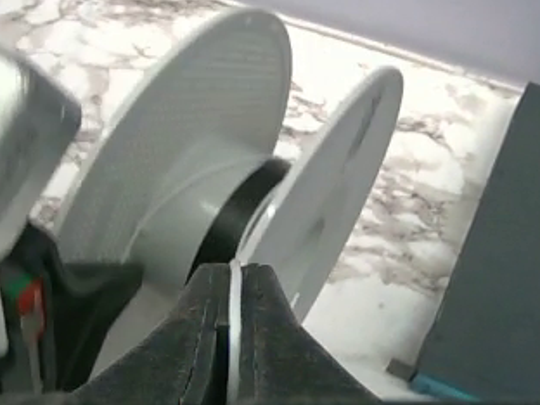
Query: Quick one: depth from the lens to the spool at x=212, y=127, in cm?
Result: 30.3 cm.
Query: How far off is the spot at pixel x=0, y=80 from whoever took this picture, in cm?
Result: 13.4 cm.
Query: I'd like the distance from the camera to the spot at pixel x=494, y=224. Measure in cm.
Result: 55.2 cm.
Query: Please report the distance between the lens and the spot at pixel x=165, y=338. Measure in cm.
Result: 9.9 cm.
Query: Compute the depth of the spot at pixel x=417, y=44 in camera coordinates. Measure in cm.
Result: 67.9 cm.
